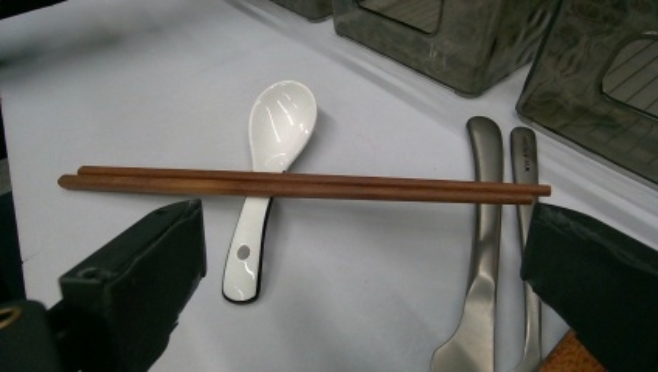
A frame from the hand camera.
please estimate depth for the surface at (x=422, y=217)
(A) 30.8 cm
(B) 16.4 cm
B
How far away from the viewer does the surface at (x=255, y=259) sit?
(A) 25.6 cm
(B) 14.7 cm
B
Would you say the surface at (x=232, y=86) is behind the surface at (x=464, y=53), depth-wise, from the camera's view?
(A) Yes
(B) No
A
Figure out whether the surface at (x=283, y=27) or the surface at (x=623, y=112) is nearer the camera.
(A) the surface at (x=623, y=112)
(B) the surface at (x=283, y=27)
A
